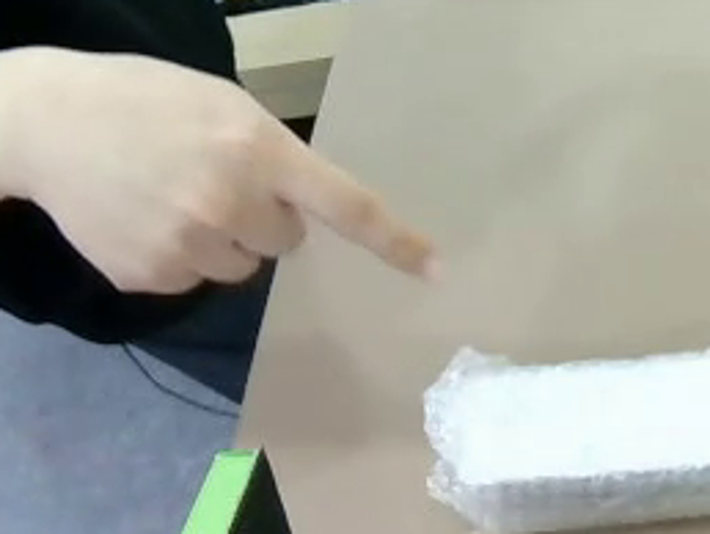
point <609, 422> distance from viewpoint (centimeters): 41
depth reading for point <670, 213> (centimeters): 55
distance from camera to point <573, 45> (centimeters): 64
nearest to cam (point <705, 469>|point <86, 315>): point <705, 469>
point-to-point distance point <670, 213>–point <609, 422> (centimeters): 18
